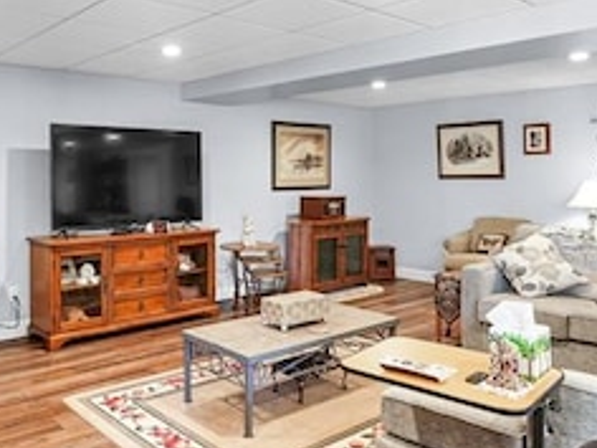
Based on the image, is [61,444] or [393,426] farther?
[61,444]

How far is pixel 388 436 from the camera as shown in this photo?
256cm

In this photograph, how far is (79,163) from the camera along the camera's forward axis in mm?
4817

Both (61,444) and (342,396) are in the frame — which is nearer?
(61,444)

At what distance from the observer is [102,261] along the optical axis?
15.7ft

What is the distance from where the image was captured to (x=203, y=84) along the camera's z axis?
18.2 ft

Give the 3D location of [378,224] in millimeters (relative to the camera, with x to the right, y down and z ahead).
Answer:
(1015, -50, 8277)

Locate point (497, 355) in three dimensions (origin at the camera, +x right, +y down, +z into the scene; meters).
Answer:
(0.68, 0.45, 2.23)

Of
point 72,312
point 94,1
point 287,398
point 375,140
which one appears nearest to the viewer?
point 94,1

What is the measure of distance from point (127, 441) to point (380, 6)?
2.66 metres

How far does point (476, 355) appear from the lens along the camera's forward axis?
2.72 m

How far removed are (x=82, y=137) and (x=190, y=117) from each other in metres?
1.38

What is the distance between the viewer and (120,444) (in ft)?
9.92

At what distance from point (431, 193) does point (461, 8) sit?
4.56 metres

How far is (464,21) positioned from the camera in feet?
11.8

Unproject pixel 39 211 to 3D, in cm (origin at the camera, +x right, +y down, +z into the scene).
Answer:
(-224, -13, 486)

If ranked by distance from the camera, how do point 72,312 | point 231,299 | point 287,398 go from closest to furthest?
point 287,398 → point 72,312 → point 231,299

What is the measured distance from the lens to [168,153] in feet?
17.8

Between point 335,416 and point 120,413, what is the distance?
3.96 feet

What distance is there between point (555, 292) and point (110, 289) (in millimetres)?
3423

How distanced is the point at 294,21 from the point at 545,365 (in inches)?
89.5

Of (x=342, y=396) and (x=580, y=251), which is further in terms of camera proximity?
(x=580, y=251)

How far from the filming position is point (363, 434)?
3.25m
